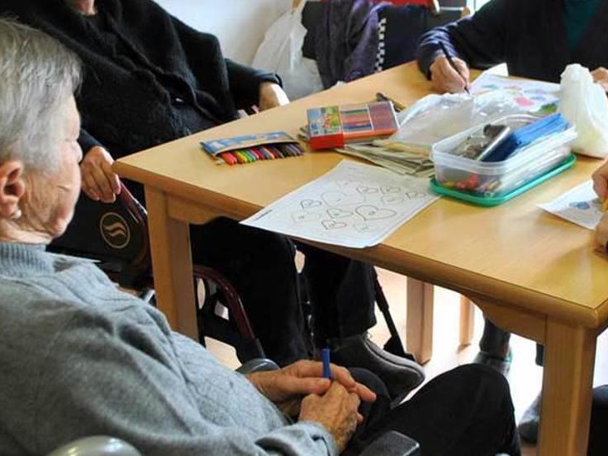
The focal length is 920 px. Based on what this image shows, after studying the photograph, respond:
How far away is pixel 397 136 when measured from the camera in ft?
5.47

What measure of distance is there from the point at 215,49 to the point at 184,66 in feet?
0.35

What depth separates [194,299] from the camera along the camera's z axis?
1.74m

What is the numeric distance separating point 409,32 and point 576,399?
7.55 feet

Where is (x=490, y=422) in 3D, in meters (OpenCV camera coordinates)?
(0.26, 0.27, 1.27)

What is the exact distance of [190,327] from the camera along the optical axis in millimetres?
1756

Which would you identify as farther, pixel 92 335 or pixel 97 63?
pixel 97 63

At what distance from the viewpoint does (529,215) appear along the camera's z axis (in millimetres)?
1356

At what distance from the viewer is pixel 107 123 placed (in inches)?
80.5

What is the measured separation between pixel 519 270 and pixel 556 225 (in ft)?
0.56

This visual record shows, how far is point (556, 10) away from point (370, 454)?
5.10 ft

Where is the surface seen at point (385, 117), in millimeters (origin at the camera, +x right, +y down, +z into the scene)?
(155, -209, 1731)

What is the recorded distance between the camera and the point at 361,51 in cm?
337

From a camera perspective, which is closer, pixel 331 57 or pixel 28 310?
pixel 28 310

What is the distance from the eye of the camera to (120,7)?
7.10 ft

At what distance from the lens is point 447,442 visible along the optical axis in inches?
48.0

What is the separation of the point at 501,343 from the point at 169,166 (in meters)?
1.12

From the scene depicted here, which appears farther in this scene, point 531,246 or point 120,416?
point 531,246

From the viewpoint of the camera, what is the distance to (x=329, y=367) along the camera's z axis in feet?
4.21

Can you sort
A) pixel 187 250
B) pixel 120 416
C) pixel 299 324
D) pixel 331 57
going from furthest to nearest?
1. pixel 331 57
2. pixel 299 324
3. pixel 187 250
4. pixel 120 416

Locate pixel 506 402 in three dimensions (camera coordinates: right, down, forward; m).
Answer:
(0.29, 0.25, 1.29)

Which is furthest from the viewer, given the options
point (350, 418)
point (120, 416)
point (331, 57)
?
point (331, 57)

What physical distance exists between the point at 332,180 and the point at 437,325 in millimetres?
1231
